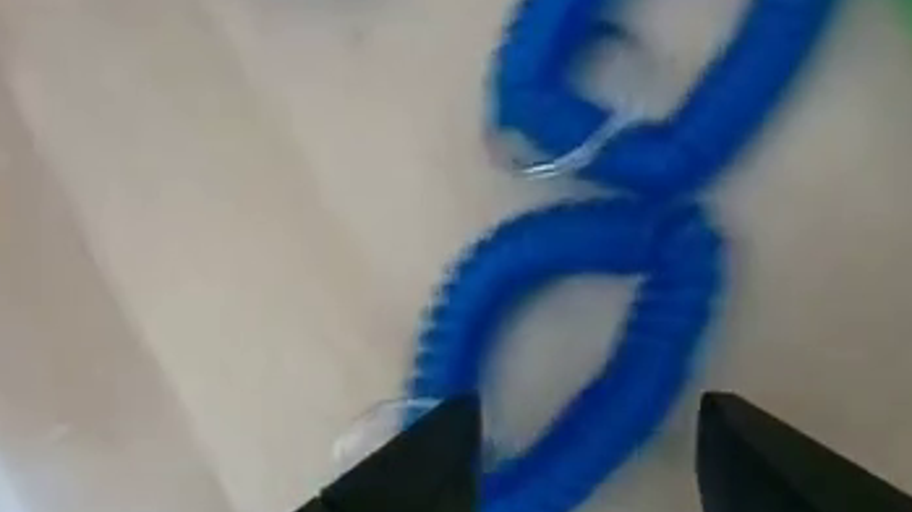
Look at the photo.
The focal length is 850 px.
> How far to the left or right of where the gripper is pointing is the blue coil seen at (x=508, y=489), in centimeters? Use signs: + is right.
-1.2
